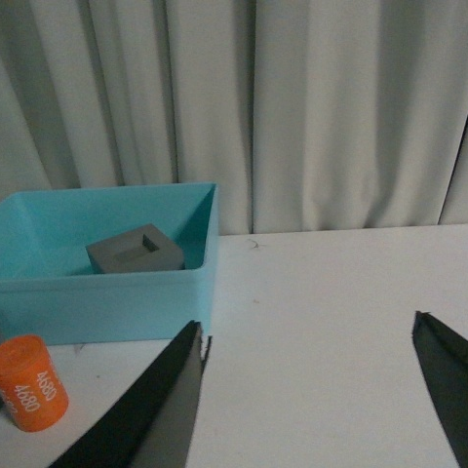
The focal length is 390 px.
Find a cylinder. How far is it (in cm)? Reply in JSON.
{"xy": [28, 383], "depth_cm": 33.1}
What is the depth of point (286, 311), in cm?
49.4
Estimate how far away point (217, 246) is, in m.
0.592
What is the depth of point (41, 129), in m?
0.559
